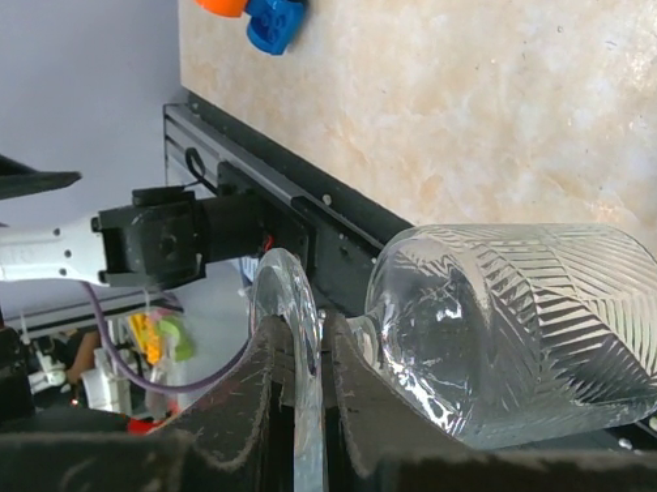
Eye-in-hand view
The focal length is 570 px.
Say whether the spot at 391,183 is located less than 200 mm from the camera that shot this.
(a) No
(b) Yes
a
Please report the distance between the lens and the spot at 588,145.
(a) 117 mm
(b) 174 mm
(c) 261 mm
c
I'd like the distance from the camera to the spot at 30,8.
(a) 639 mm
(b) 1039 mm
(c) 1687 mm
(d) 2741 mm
a
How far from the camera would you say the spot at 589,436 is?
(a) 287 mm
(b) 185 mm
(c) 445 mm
a
